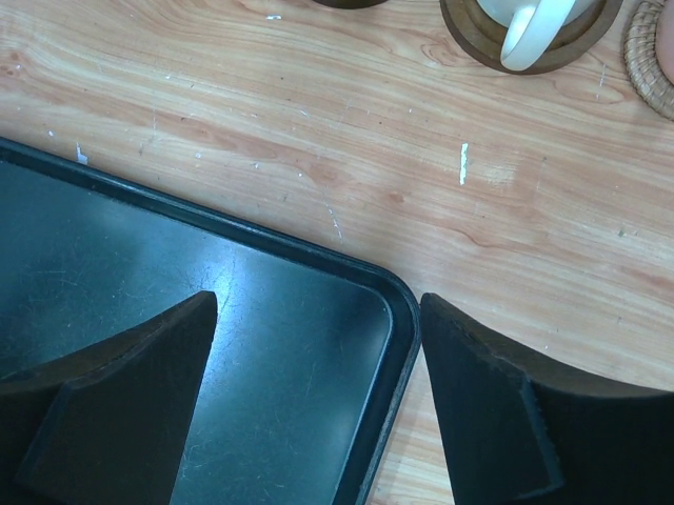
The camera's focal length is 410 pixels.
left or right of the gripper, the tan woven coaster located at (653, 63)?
Right.
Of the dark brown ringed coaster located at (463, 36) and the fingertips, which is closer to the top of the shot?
The dark brown ringed coaster located at (463, 36).
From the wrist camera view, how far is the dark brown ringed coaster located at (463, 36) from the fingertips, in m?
About 0.202 meters.
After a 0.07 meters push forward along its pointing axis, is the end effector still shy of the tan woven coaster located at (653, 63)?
Yes.
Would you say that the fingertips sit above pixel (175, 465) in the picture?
Yes.
